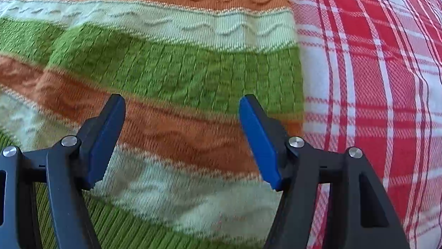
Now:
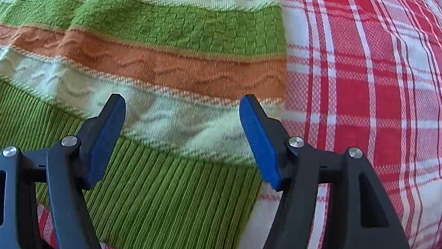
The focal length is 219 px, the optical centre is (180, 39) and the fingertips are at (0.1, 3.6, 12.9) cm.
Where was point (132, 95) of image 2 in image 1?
[118, 160]
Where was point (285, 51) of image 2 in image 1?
[302, 109]
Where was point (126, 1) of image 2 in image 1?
[112, 36]
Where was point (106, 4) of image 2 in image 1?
[87, 38]
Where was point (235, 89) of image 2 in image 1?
[240, 160]
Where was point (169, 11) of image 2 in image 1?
[163, 51]
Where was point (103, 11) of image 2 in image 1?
[84, 48]
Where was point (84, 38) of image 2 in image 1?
[62, 83]
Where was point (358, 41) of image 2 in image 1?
[381, 88]
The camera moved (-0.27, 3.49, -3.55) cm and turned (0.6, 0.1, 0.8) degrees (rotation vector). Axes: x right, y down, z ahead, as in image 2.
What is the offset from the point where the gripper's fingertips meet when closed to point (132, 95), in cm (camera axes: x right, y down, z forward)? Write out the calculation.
Match in image 1: (118, 160)
Lens distortion: too large to triangulate
Depth by eye: about 14.6 cm
Right of the camera: about -3.3 cm
Down from the camera: about 3.9 cm
From the fingertips = (right, down, depth) - fingertips = (-3.3, 3.9, 14.6) - (0.1, 3.6, 12.9) = (-3.4, 0.3, 1.7) cm
Between the fingers? no
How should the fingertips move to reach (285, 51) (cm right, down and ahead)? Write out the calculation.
Match in image 1: (302, 109)
Lens distortion: too large to triangulate
Depth by eye: about 14.9 cm
Right of the camera: about 7.8 cm
Down from the camera: about 0.9 cm
From the fingertips = (right, down, depth) - fingertips = (7.8, 0.9, 14.9) - (0.1, 3.6, 12.9) = (7.7, -2.7, 2.0) cm
Between the fingers? no
